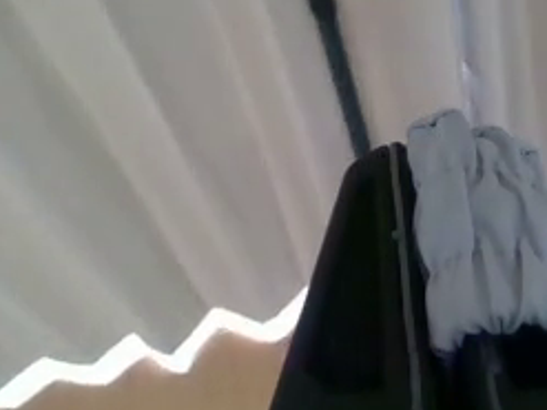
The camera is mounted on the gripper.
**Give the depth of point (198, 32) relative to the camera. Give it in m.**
0.909

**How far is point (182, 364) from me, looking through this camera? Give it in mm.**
1424

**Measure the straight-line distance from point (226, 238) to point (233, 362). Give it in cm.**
31.3

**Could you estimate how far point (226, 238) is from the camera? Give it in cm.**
119.2

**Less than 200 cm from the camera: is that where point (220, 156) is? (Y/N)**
Y

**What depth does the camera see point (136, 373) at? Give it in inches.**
57.0

